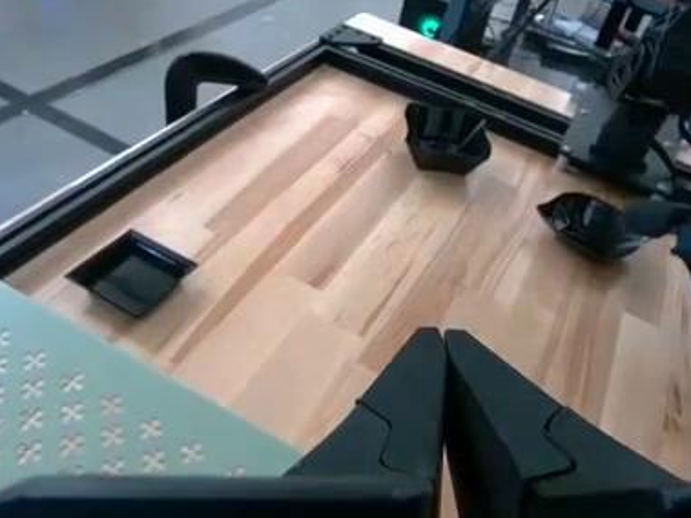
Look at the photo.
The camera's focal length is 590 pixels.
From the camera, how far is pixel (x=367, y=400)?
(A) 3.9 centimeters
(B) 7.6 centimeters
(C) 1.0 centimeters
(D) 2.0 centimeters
B
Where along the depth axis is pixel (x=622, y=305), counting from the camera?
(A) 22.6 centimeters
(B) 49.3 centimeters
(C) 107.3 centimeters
B
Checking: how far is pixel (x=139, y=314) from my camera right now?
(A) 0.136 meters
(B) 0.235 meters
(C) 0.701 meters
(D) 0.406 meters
D
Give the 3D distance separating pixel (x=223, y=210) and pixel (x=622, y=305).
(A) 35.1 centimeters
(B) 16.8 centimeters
A
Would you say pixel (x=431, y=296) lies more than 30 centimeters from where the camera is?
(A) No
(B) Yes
B
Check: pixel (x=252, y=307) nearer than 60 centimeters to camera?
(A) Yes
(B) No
A
